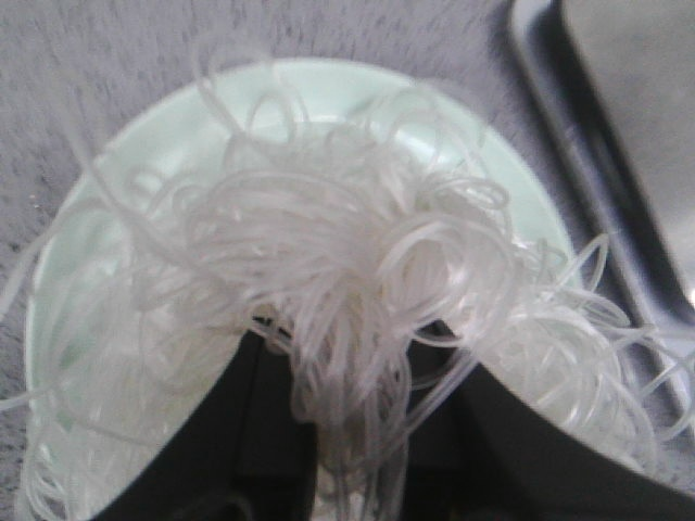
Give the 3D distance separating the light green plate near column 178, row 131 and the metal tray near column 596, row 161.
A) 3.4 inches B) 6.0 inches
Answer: B
